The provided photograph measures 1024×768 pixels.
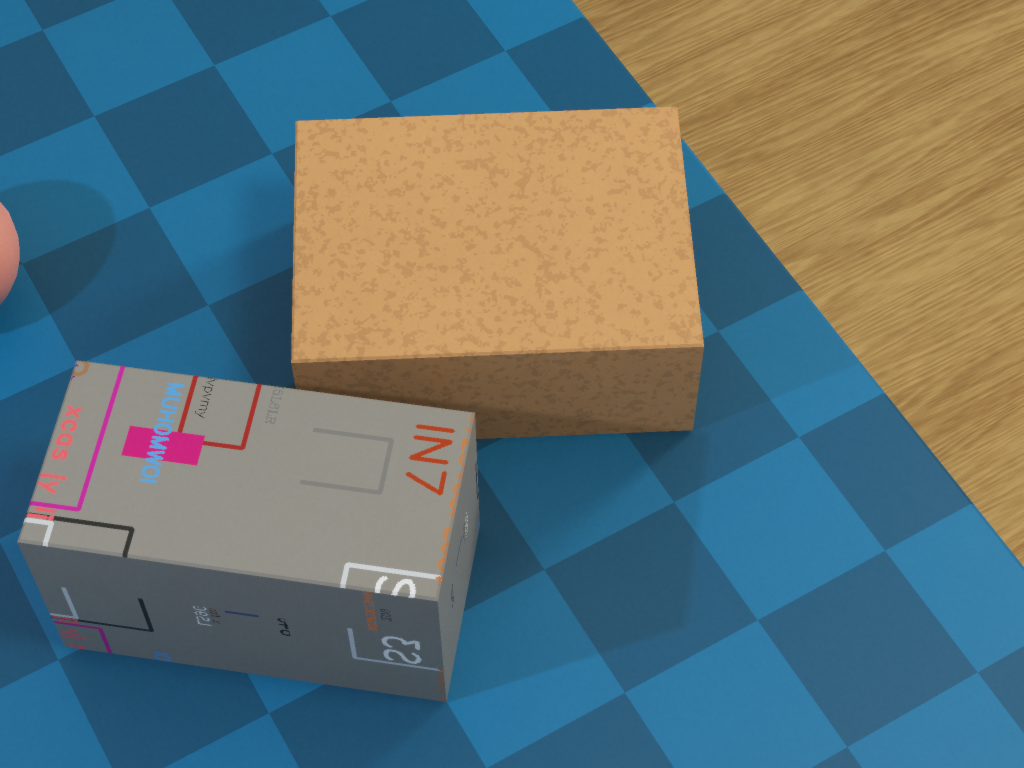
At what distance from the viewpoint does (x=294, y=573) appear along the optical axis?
1.923 feet

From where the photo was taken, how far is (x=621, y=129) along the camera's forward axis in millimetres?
699

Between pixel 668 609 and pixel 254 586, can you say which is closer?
pixel 254 586

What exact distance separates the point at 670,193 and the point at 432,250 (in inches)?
3.28

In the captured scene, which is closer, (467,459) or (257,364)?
(467,459)

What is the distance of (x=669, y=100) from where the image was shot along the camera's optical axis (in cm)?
187.9

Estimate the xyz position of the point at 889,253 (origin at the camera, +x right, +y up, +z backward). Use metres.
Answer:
(0.333, 0.115, -1.784)

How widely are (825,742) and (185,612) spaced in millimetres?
204

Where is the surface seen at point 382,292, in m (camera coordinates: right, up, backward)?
(-0.042, 0.030, -0.663)

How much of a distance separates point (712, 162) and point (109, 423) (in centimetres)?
128.1

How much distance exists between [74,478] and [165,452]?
0.028 m

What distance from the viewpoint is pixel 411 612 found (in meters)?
0.591

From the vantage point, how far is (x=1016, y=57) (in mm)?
1904

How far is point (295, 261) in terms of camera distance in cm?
67.0

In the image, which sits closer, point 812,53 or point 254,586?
point 254,586

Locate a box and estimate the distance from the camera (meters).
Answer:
(500,268), 0.668 meters

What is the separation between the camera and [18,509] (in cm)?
68.2

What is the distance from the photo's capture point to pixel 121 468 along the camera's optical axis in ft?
1.986
